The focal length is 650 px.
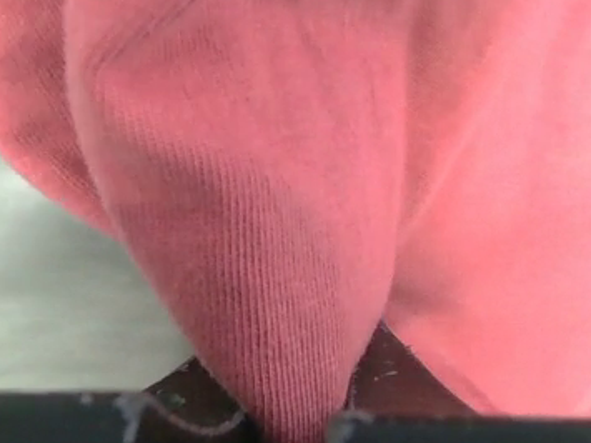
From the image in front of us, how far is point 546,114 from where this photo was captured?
6.38 inches

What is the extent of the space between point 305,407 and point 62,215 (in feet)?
0.30

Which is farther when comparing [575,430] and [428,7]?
[428,7]

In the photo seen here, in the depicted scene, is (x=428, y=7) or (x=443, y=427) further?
(x=428, y=7)

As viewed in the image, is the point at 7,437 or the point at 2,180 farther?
the point at 2,180

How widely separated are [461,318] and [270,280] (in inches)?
4.19

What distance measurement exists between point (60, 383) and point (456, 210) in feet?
0.34

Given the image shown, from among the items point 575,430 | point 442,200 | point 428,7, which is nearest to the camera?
point 575,430

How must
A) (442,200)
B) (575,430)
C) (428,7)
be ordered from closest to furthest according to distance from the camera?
1. (575,430)
2. (428,7)
3. (442,200)

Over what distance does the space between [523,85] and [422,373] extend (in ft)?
0.31

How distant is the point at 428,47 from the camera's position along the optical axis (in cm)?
13.8

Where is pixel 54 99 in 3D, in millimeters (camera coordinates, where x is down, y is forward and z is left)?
(-23, 124, 44)

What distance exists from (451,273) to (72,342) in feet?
0.32

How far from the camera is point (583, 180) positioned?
0.17m

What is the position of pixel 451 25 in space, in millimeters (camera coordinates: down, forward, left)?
(-43, 138, -34)

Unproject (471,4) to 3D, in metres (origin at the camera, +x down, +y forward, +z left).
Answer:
(-0.047, 0.138, -0.038)

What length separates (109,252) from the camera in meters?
0.15

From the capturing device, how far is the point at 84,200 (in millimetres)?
130

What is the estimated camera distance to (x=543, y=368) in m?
0.20

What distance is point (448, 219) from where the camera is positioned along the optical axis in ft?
0.53

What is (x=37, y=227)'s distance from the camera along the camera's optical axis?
0.486 feet

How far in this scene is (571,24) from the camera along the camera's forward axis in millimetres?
156
